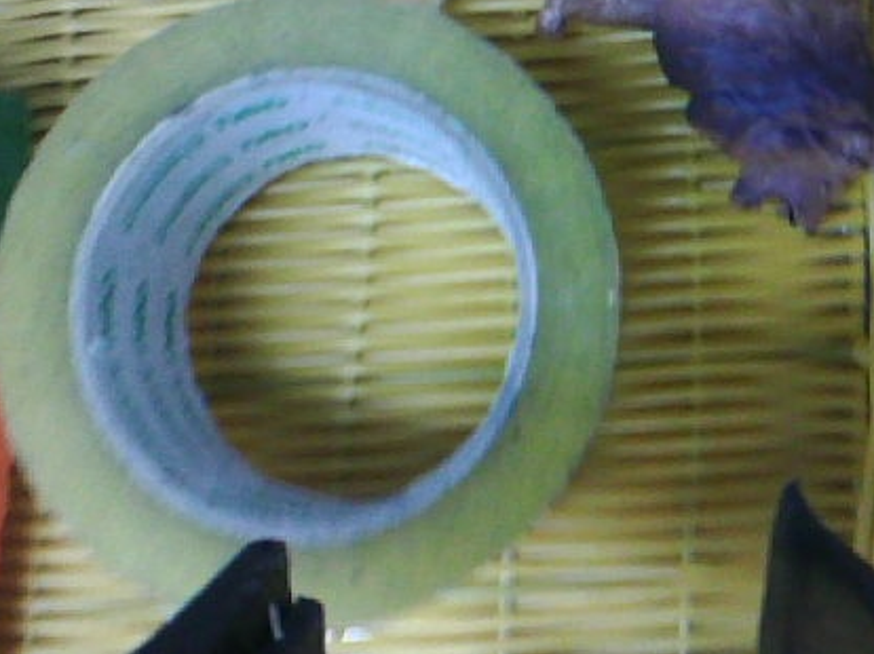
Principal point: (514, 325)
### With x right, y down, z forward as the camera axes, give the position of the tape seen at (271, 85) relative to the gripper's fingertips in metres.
(-0.047, -0.076, 0.073)

